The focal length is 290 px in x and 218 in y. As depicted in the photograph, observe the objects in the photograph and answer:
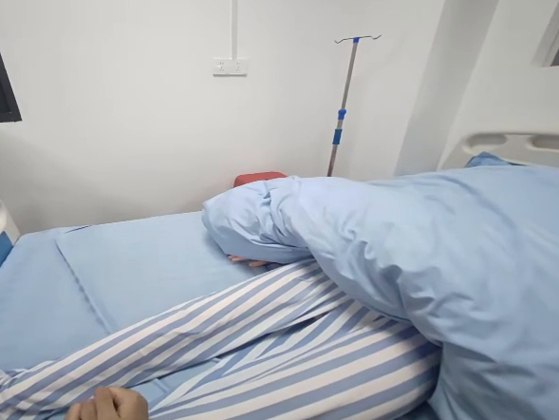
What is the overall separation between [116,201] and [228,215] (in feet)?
3.234

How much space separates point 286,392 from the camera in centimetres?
48.4

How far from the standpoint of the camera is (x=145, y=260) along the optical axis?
0.842 meters

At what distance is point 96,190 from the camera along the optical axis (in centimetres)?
148.2

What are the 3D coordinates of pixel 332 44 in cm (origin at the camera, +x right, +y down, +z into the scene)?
(24.0, -99.6, 134.0)

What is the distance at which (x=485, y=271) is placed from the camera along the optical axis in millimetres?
478

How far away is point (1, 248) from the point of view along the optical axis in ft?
2.459

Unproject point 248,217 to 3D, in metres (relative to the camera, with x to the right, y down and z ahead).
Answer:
(-0.083, 0.025, 0.755)

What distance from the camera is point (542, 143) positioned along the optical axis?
144.6 centimetres

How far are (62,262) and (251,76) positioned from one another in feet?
4.408

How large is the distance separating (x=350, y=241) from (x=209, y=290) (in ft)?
1.336

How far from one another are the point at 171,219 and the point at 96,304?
0.486m

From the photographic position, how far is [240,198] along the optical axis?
809 mm

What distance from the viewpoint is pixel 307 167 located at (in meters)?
1.739

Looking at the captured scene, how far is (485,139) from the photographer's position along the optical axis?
1523 millimetres

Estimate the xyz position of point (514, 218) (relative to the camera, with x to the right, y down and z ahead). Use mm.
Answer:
(366, 12, 599)

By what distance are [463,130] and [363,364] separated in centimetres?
150.3
